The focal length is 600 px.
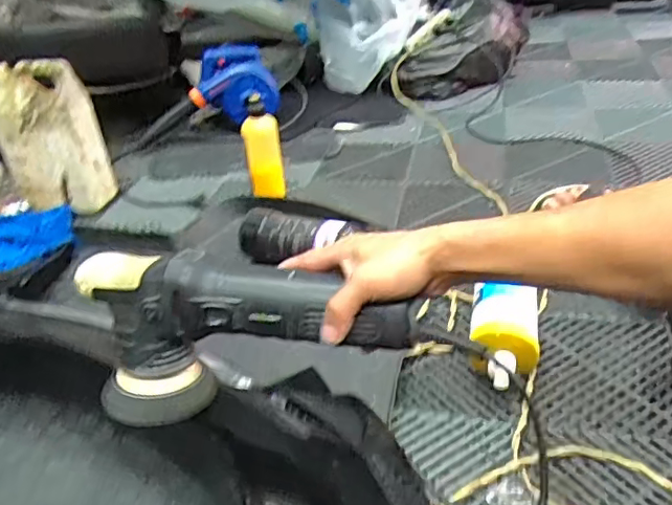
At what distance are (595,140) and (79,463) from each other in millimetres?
1098

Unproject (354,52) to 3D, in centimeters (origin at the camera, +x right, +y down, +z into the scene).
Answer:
(4.7, -51.6, 154.7)

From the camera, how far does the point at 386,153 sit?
132.1 centimetres

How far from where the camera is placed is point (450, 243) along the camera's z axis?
0.448 meters

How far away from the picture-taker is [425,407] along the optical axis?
2.356ft

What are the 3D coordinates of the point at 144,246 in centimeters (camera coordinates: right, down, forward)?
(-32.6, -1.0, 101.8)

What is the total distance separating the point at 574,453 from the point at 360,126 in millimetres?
924

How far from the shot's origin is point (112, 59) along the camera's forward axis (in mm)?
1518

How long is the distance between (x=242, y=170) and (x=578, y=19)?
1235mm

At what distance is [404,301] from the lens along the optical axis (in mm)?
479

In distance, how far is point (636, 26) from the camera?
1.843 metres

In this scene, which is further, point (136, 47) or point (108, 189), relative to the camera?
point (136, 47)

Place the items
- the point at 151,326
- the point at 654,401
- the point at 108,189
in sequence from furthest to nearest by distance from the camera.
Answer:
the point at 108,189, the point at 654,401, the point at 151,326

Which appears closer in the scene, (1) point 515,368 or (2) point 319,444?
(2) point 319,444

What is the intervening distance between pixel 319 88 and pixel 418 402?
1.073m

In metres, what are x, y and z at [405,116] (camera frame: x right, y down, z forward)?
(0.167, -0.325, 1.431)

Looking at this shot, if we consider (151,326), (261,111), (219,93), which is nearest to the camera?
(151,326)

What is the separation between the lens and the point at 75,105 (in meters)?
1.116

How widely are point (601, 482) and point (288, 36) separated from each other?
157.1 cm

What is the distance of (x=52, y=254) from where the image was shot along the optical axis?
3.398ft

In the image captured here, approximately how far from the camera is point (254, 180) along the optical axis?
1.133 meters

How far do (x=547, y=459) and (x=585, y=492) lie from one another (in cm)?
4.7

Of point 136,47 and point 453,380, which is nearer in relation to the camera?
point 453,380
